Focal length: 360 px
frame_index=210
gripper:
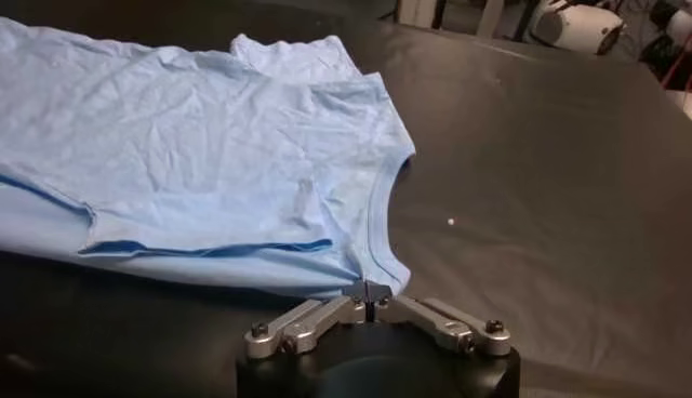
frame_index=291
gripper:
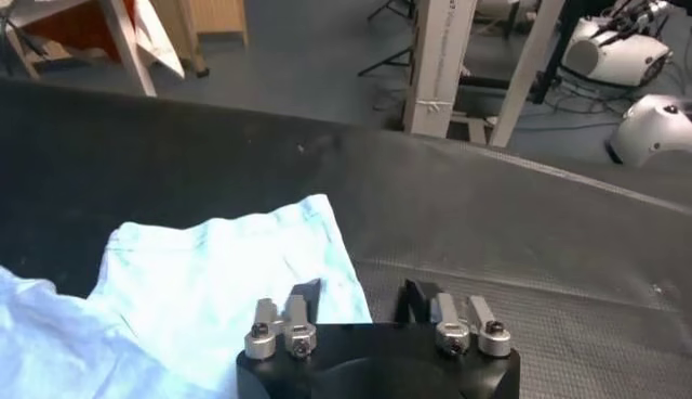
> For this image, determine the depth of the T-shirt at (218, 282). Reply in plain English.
It's about 224 millimeters away.
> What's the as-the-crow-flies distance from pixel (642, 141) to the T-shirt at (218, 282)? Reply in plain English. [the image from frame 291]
Just about 1815 millimeters.
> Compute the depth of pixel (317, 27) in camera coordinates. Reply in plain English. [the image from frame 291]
It's about 2631 millimeters away.
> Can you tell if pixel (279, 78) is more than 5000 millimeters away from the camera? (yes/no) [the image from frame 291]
No
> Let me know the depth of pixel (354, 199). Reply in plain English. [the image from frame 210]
That's 301 millimeters.
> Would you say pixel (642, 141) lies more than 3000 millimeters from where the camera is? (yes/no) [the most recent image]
No
